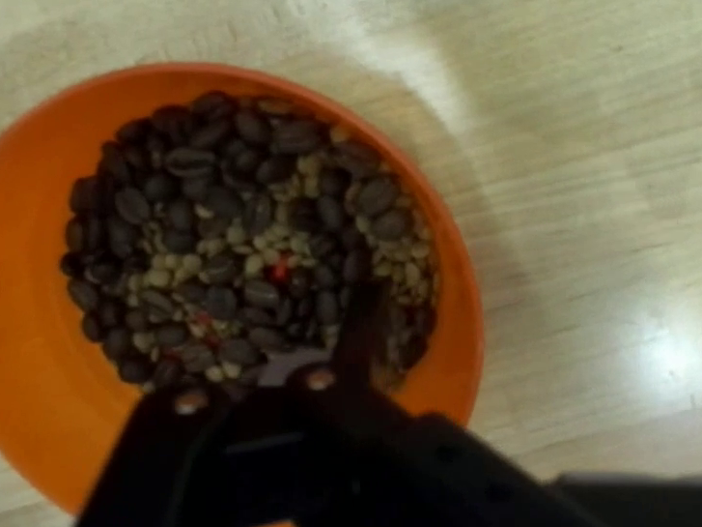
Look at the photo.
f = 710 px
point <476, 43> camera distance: 17.7 cm
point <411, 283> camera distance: 18.7 cm
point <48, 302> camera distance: 20.9 cm
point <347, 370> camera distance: 12.0 cm
